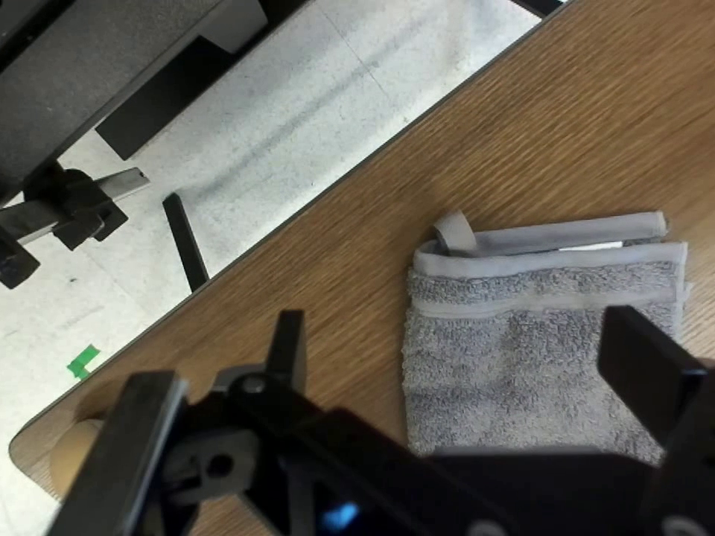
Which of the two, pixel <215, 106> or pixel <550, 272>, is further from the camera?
Pixel <215, 106>
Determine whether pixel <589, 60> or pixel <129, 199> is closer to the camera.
Pixel <589, 60>
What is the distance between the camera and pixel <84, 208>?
292 mm
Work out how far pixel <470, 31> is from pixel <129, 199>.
703 mm
